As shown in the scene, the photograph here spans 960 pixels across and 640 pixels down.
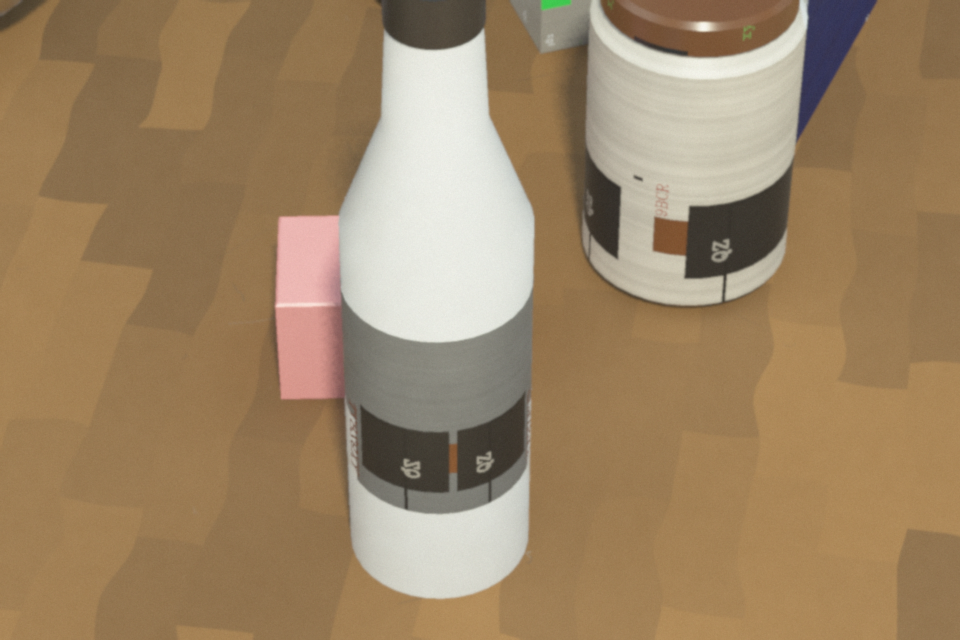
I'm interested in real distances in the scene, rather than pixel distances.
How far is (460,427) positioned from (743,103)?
0.172 metres

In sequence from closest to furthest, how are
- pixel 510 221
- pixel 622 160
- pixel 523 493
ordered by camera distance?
pixel 510 221 < pixel 523 493 < pixel 622 160

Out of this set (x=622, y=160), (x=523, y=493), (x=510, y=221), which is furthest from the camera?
(x=622, y=160)

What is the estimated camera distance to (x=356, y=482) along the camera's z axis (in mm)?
937

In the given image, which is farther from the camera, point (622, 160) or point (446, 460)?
point (622, 160)

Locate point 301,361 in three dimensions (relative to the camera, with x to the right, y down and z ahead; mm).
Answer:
(-63, 15, 1008)

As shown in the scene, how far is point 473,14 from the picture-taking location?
0.816 meters

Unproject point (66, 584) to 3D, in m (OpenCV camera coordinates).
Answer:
(-0.137, 0.088, 0.955)

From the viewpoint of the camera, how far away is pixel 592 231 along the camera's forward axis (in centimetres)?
105.7

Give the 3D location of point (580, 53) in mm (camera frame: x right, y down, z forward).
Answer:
(41, -109, 1172)

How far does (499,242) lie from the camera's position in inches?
33.88

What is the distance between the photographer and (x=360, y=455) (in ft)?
3.032

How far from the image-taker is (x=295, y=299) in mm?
992

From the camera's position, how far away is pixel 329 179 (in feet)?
3.649

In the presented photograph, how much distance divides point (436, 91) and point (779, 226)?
254 millimetres

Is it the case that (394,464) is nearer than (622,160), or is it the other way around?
(394,464)

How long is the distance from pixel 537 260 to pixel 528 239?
0.205 meters

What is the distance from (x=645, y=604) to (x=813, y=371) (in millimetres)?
130

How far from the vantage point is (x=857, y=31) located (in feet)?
3.863

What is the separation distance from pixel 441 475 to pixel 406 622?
0.060m

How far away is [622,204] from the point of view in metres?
1.030

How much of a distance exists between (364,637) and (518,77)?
1.001 ft
